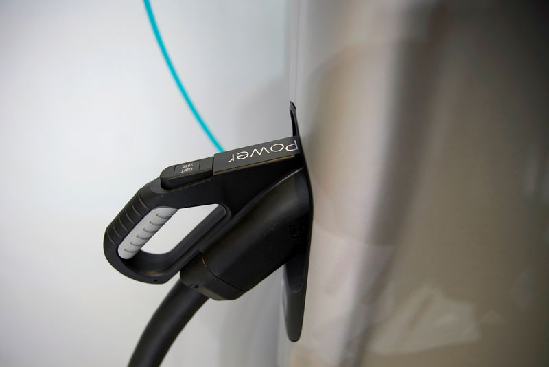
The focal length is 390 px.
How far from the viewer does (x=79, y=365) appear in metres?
0.61

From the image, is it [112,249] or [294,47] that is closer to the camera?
[294,47]

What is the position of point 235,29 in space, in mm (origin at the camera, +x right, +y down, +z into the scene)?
(-45, -178, 456)

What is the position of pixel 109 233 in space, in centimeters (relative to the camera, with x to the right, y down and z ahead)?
(-14, 4, 33)

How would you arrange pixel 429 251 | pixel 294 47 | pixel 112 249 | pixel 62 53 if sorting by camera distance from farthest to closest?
pixel 62 53 > pixel 112 249 > pixel 294 47 > pixel 429 251

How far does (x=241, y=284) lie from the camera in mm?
315

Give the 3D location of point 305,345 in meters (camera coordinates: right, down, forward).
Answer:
(0.02, 0.12, 0.29)

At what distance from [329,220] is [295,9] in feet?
0.48

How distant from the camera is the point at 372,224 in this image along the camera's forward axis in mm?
211

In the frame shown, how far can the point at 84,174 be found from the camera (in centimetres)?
50

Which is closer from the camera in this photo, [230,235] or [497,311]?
[497,311]

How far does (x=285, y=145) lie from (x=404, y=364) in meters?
0.17

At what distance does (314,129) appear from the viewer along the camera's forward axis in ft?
0.73

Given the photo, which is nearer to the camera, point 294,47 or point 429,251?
point 429,251

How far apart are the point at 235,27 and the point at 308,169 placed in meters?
0.28

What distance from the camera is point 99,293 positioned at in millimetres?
572

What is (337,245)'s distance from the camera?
226 mm

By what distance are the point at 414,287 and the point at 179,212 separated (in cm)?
37

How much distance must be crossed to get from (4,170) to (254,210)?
0.40 m

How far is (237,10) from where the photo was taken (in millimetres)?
447

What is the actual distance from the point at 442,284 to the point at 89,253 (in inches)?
19.0

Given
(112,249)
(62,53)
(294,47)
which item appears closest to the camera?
(294,47)

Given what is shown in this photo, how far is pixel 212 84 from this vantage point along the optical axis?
48cm
